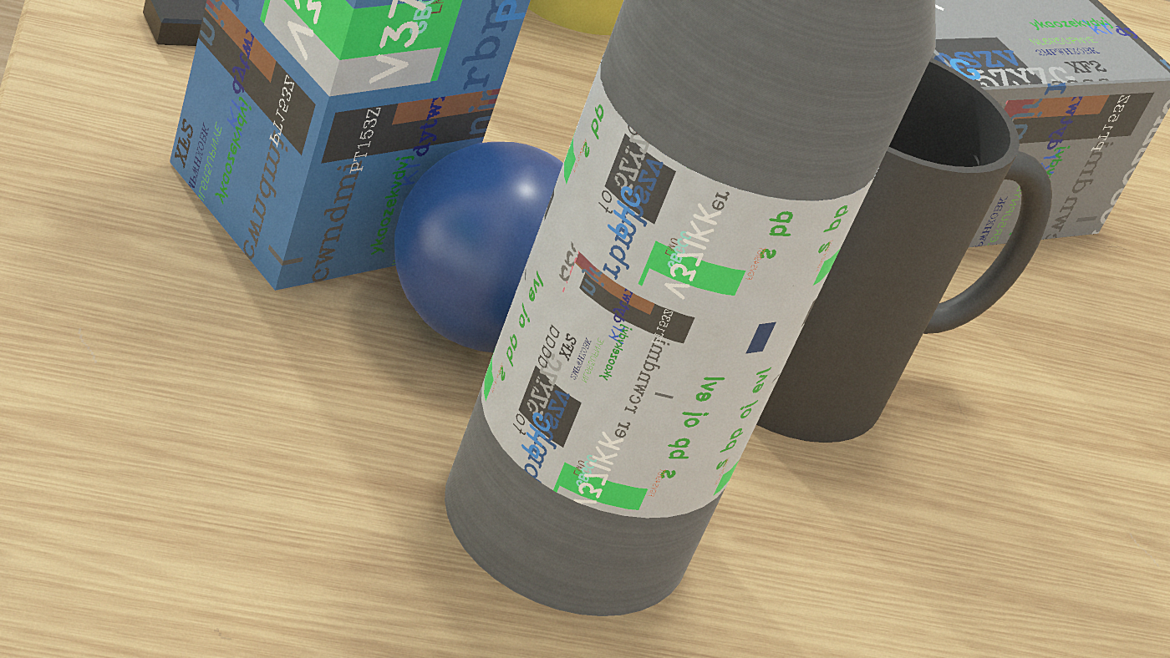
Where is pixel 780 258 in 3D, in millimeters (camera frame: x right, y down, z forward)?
(49, -18, 523)

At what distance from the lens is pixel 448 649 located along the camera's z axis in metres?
0.57

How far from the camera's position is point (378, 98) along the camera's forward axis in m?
0.64

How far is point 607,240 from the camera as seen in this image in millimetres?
529

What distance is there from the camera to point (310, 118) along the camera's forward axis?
2.071ft

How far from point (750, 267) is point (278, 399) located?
17.3 centimetres

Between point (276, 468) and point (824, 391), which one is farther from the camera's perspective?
point (824, 391)

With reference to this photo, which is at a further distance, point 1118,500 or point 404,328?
point 1118,500

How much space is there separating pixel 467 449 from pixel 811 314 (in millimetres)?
128

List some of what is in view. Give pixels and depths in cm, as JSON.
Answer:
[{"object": "block", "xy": [175, 21], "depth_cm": 75.0}]

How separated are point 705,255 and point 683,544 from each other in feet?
0.35

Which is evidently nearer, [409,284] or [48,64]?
[409,284]

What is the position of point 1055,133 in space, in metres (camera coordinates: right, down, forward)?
(0.178, -0.074, 0.795)

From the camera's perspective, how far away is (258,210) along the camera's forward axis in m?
0.66

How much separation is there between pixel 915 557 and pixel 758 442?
6.3 centimetres

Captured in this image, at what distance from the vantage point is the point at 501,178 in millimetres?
637

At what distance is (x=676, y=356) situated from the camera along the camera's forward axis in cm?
53.8

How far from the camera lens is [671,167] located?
0.51m
